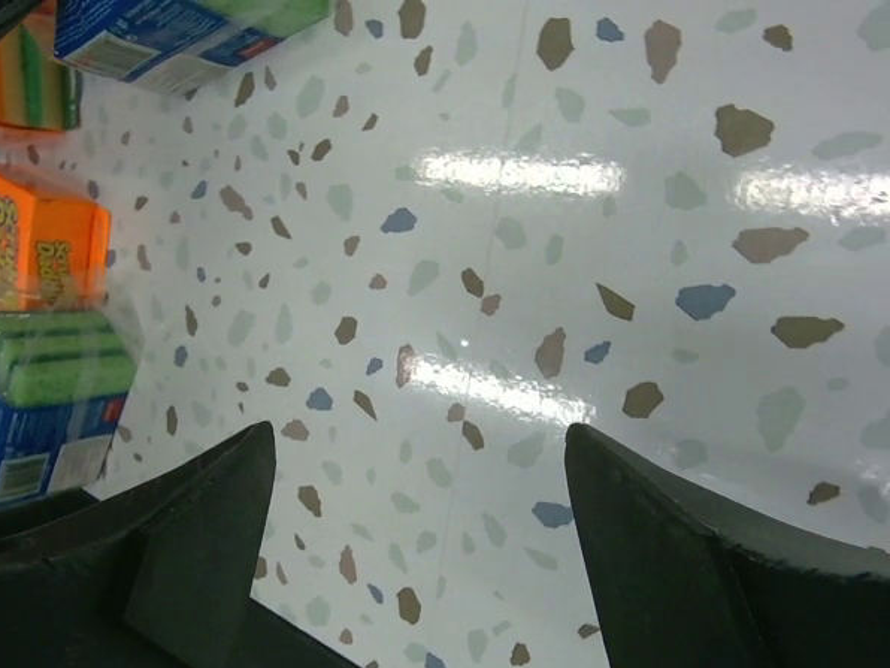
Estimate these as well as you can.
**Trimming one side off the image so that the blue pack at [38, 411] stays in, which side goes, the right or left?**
right

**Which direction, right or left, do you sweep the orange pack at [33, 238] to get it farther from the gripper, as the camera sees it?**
left

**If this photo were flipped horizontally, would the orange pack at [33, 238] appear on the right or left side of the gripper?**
right

